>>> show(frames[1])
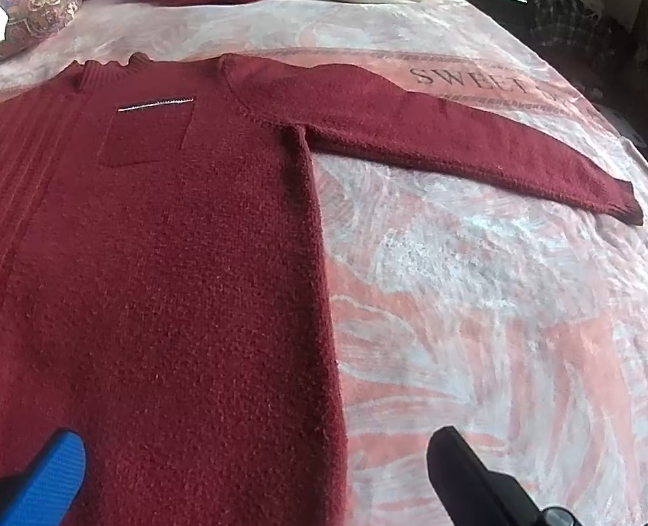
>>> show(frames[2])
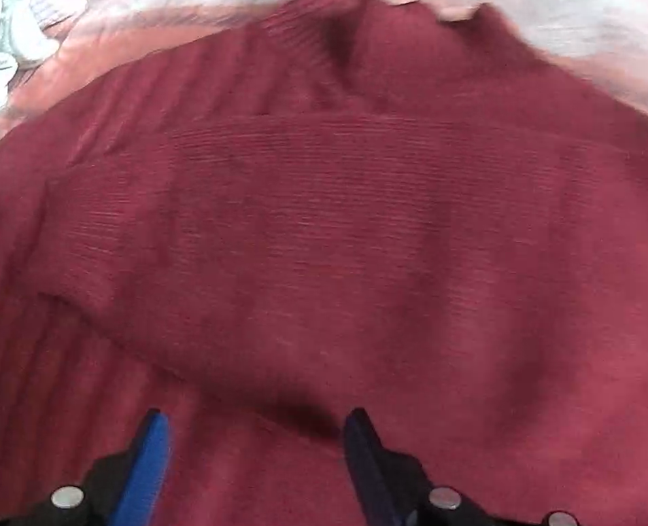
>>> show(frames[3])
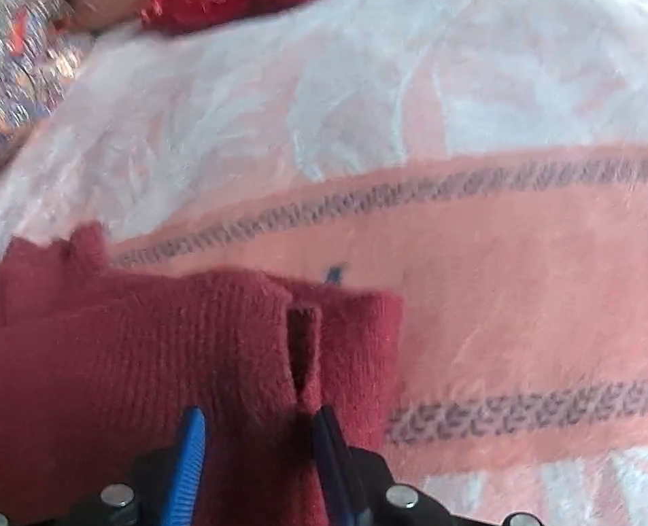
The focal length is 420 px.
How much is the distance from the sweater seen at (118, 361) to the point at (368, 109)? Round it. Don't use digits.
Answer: twenty centimetres
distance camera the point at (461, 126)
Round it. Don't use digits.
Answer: twenty-two centimetres
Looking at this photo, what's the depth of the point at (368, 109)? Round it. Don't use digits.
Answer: twenty-five centimetres
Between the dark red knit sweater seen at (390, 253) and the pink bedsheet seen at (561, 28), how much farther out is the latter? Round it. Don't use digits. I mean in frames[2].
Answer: five centimetres
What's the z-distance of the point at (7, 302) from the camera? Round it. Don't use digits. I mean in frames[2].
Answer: eighteen centimetres
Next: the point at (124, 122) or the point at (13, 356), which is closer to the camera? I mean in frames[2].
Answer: the point at (13, 356)
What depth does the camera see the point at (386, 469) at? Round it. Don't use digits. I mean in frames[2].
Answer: nine centimetres
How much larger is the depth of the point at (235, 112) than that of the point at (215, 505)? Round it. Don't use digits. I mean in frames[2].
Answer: seven centimetres
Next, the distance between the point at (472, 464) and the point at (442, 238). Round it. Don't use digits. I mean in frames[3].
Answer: ten centimetres
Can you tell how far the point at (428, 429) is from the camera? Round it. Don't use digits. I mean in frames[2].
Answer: thirteen centimetres
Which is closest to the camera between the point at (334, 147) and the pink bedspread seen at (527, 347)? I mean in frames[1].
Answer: the pink bedspread seen at (527, 347)
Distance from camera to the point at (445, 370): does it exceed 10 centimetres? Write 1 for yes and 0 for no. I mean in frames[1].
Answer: 1
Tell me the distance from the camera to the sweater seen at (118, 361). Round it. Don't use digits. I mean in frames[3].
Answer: seventeen centimetres
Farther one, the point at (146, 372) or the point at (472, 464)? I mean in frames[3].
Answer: the point at (146, 372)
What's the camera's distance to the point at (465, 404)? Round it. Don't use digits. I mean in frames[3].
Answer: fourteen centimetres
